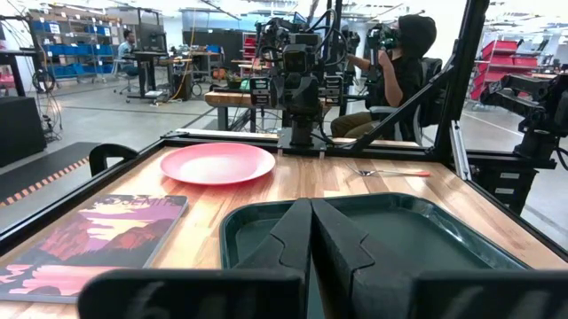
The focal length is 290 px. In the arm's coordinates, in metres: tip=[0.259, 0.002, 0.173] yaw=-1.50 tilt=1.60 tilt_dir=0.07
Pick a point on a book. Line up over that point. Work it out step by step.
Book: at (109, 237)
Going straight down, the gripper lands: below the picture
Gap right in the picture ≈ -0.244 m
Gap up in the picture ≈ 0.234 m
Picture right, in the arm's axes = (cos(yaw), sin(yaw)) = (cos(-1.50), sin(-1.50)) = (0.071, -0.997)
Picture up, in the arm's axes = (-sin(yaw), cos(yaw)) = (0.997, 0.071)
Move = gap right × picture right + gap up × picture up = -0.244 × (0.071, -0.997) + 0.234 × (0.997, 0.071) = (0.216, 0.260) m
New position = tip + move = (0.259, 0.002) + (0.216, 0.260) = (0.475, 0.262) m
Distance to move = √(0.216² + 0.260²) = 0.338 m
Lined up before moving (within 0.02 m)? 0.338 ≥ 0.02, so no
